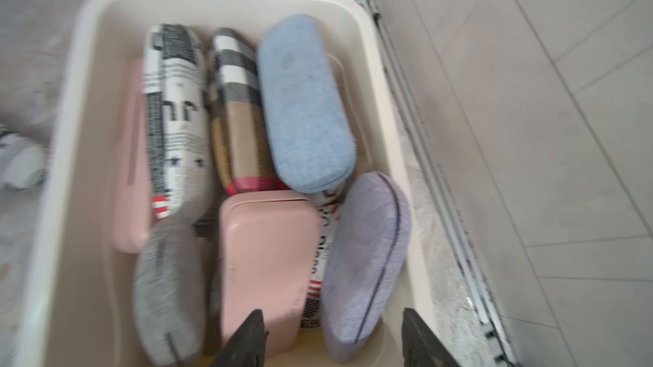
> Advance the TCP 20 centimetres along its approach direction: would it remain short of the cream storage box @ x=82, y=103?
No.
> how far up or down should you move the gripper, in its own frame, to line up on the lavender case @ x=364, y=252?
You'd move 2.3 centimetres down.
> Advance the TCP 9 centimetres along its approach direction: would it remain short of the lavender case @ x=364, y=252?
No.
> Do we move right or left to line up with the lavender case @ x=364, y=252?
I'm going with right.
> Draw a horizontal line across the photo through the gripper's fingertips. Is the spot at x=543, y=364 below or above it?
In the photo, the spot at x=543, y=364 is below the gripper's fingertips.
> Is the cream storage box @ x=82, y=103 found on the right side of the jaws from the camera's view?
No.
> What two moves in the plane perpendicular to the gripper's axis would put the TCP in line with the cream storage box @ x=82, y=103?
Go 17.4 centimetres left and 5.9 centimetres up.
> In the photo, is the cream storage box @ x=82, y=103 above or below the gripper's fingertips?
The cream storage box @ x=82, y=103 appears above the gripper's fingertips in the photo.
